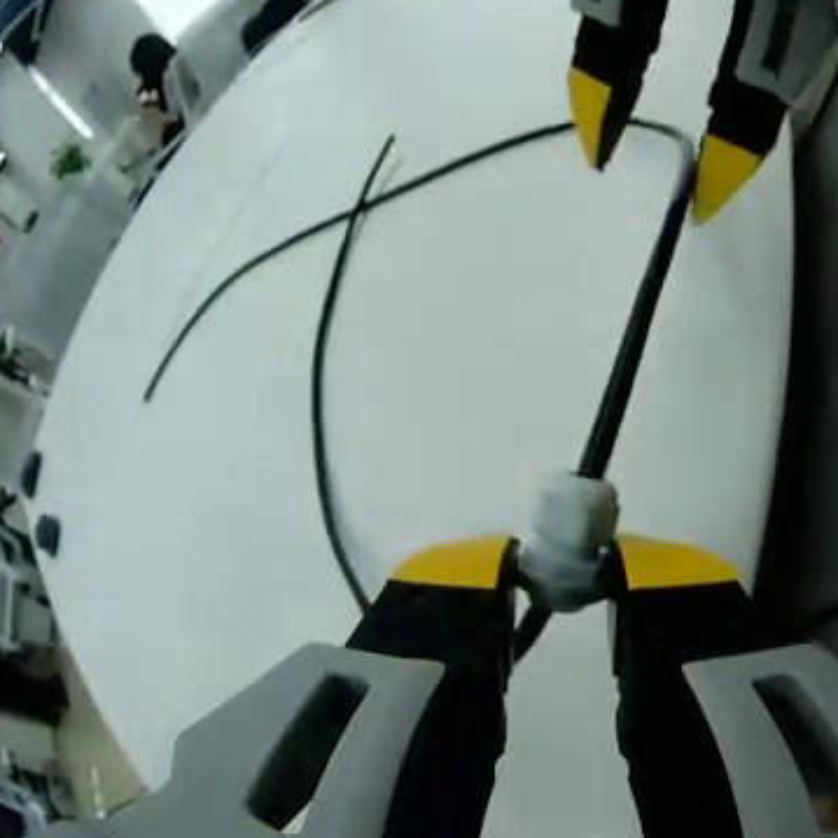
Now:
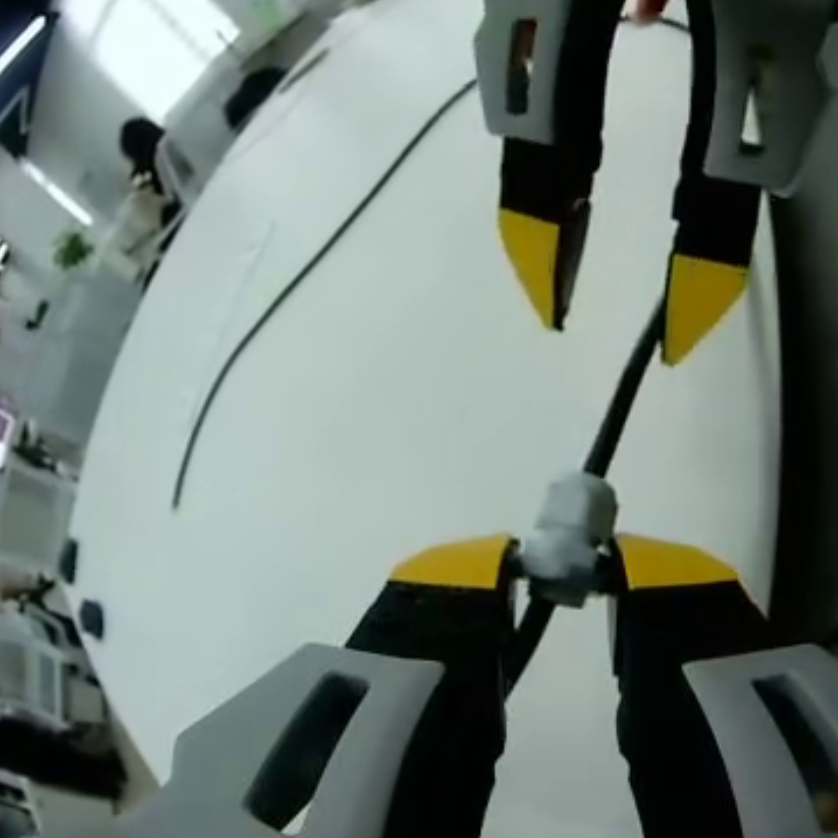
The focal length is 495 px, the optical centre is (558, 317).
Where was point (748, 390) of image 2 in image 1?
[753, 371]
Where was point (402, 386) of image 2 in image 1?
[399, 324]
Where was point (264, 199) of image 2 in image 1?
[273, 125]
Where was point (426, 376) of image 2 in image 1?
[425, 317]
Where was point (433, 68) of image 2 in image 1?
[460, 13]
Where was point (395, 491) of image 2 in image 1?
[381, 431]
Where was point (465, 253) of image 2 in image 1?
[479, 198]
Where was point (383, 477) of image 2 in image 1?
[370, 415]
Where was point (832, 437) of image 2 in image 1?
[829, 428]
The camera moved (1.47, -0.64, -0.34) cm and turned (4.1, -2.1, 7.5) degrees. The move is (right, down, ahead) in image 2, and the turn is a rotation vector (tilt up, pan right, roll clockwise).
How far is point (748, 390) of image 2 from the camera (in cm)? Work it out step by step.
Match in image 1: (753, 371)
Lens distortion: too large to triangulate
Depth by eye ≈ 21.8 cm
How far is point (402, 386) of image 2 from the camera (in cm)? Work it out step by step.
Match in image 1: (399, 324)
Lens distortion: small
Without the rotation = (399, 324) rotated by (-4.1, 2.1, -7.5) degrees = (423, 379)
Disparity in x = 423 − 402 = 21 px
Pixels from centre = 423 − 558 = -135 px
Depth = (focal length × move right − pixels from centre × move ahead) / disparity = (495 × 1.47 − (-135) × (-0.34)) / 21 = (727.65 − 45.9) / 21 = 681.75 / 21 = 32.5 cm
